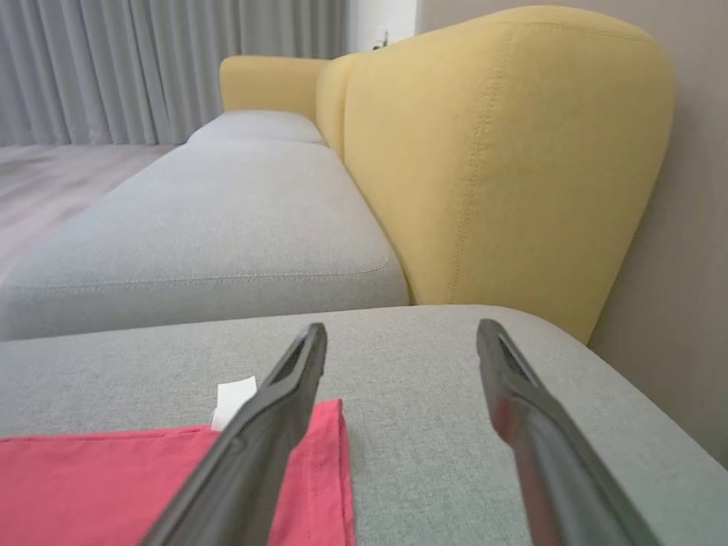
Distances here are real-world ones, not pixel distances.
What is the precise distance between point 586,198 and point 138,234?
0.62 metres

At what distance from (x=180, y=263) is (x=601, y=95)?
56.3cm

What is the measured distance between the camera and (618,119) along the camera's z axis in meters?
0.43

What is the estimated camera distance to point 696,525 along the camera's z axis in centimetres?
18.3

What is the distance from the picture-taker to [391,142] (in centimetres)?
74.2

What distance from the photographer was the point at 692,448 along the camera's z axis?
24.3 centimetres

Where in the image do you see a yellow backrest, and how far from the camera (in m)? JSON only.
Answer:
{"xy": [503, 152], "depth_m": 0.436}

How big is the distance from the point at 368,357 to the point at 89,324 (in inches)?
15.24

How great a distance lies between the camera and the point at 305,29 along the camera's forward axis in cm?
310.8

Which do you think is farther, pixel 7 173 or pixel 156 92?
pixel 156 92

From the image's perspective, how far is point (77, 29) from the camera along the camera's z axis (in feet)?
9.40

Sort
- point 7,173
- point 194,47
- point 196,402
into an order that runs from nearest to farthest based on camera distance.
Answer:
point 196,402, point 7,173, point 194,47

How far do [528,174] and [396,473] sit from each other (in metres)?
0.38

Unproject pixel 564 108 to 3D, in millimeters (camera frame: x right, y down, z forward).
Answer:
(229, -188, 420)

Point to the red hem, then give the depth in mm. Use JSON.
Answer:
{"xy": [101, 486], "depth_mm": 189}

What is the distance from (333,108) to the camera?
1575 millimetres

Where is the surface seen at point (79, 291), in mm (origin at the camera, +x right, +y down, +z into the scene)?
(-353, 24, 487)

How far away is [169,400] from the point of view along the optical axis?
253mm

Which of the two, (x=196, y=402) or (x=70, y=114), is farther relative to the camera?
(x=70, y=114)
